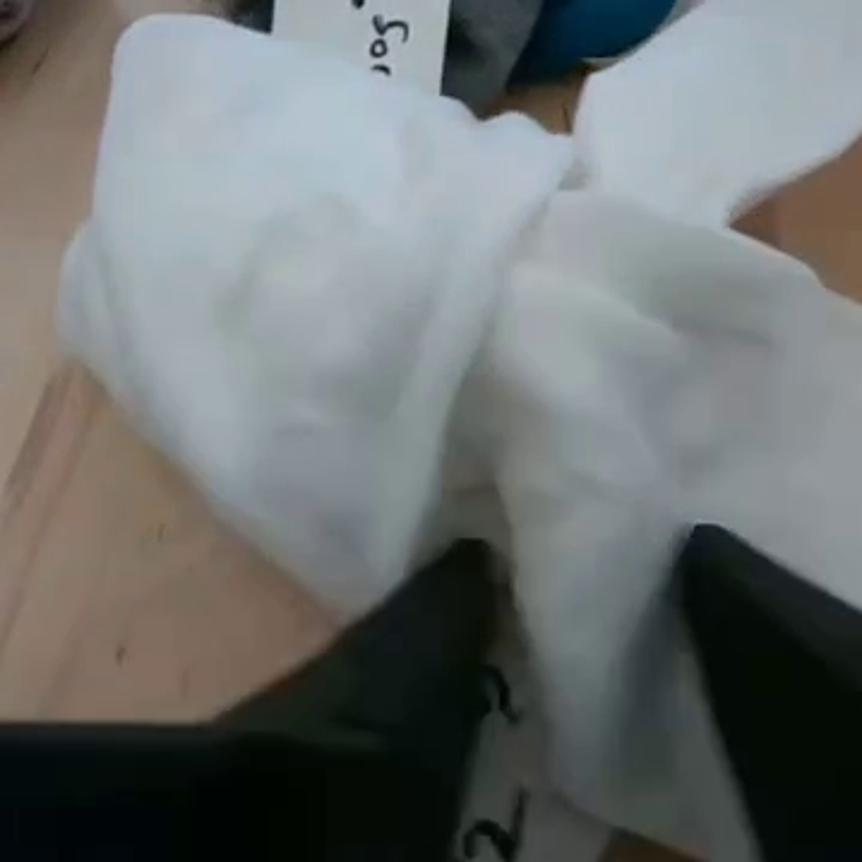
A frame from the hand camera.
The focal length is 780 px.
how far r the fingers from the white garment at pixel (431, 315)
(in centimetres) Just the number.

4.3

